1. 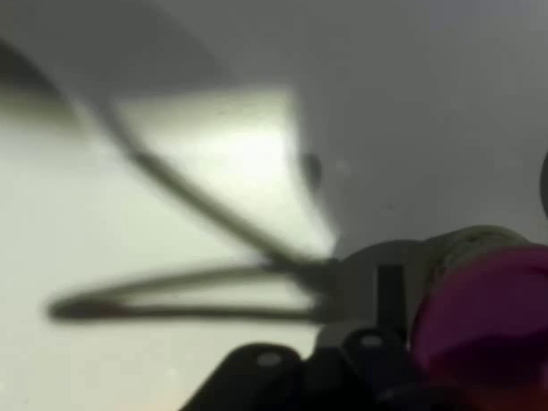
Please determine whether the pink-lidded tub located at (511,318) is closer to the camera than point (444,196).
yes
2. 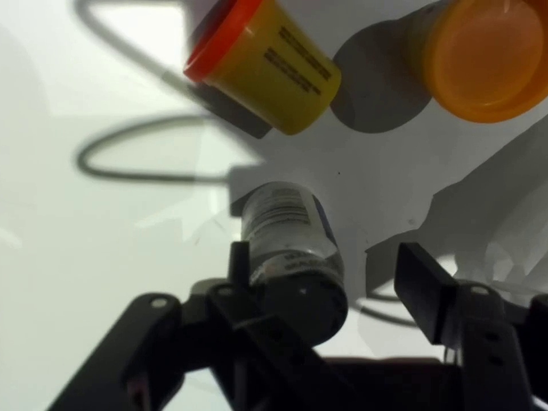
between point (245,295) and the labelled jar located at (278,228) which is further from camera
In this photo, of point (245,295) and the labelled jar located at (278,228), the more distant one is the labelled jar located at (278,228).
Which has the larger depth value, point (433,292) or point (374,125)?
Looking at point (433,292) and point (374,125), the one further back is point (374,125).
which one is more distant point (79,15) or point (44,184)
Given point (79,15) and point (44,184), the farther one from the lens is point (44,184).
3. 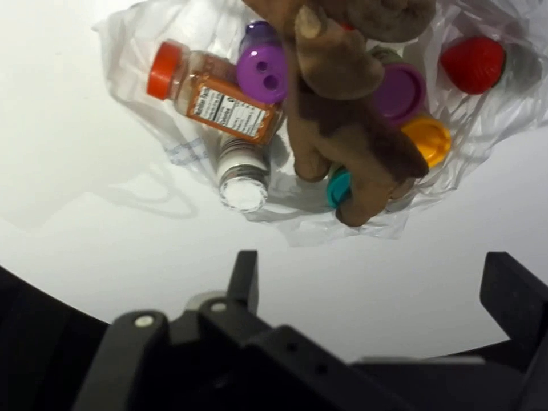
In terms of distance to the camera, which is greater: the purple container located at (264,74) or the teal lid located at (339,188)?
Between the teal lid located at (339,188) and the purple container located at (264,74), the one that lies farther from the camera is the teal lid.
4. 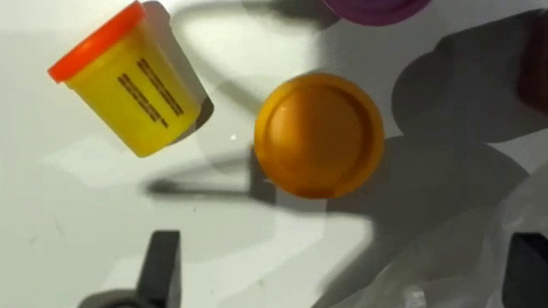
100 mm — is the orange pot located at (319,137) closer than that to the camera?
no
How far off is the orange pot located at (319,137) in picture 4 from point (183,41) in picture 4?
Measured in 3D, the distance from point (183,41) in picture 4 to the orange pot located at (319,137) in picture 4 is 88 mm.
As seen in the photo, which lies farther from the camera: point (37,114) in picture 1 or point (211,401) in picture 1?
Out of point (37,114) in picture 1 and point (211,401) in picture 1, the one further from the camera is point (37,114) in picture 1.
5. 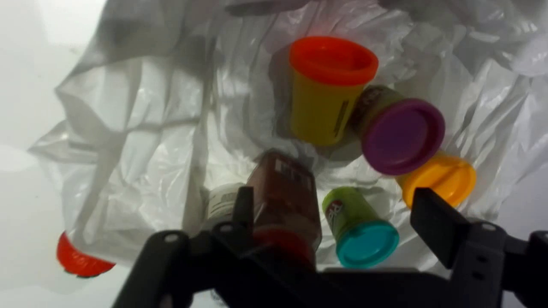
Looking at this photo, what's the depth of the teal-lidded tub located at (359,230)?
Seen from the camera, the teal-lidded tub located at (359,230) lies at a depth of 226 mm.
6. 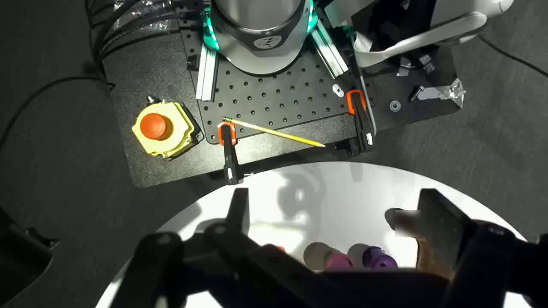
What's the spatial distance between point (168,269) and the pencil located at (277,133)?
Taking depth into account, point (168,269) and the pencil located at (277,133) are 449 mm apart.
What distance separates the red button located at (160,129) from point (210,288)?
In the real scene, the red button located at (160,129) and point (210,288) are separated by 381 mm, point to point.
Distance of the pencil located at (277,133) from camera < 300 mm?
no
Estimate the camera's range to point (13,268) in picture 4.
The distance between the lens and point (13,268) in picture 4 is 323 mm.
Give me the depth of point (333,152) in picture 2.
The estimated depth of point (333,152) in picture 2 from the camera is 227 mm.
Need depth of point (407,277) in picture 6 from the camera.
Looking through the camera, point (407,277) in picture 6 is about 94 mm away.
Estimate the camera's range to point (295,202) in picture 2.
The distance from the camera to point (295,202) in picture 2 is 211 mm.
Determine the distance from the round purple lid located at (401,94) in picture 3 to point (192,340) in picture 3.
The segment joining the round purple lid located at (401,94) in picture 3 and point (192,340) in picture 3 has a length of 270 mm.
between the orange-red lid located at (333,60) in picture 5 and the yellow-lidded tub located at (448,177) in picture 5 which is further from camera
Looking at the orange-red lid located at (333,60) in picture 5 and the yellow-lidded tub located at (448,177) in picture 5, the one further back is the yellow-lidded tub.
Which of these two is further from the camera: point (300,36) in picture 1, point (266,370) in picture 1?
Between point (300,36) in picture 1 and point (266,370) in picture 1, the object deeper in the scene is point (300,36) in picture 1.
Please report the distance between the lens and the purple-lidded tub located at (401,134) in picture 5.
The z-distance from the camera to the purple-lidded tub located at (401,134) in picture 5 is 194 mm.
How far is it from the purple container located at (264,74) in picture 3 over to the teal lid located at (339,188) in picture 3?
The actual distance between the purple container located at (264,74) in picture 3 and the teal lid located at (339,188) in picture 3 is close to 123 mm.
